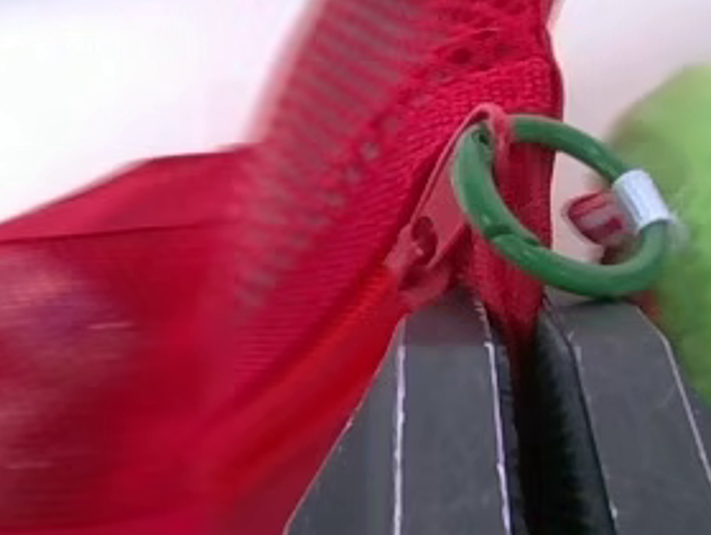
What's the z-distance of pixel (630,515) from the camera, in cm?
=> 6.1 centimeters, roughly.
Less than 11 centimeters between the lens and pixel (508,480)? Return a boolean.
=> true
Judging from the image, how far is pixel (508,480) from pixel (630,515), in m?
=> They're about 0.008 meters apart.
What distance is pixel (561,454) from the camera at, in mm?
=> About 69 millimeters.
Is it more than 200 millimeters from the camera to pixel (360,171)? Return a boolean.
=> false
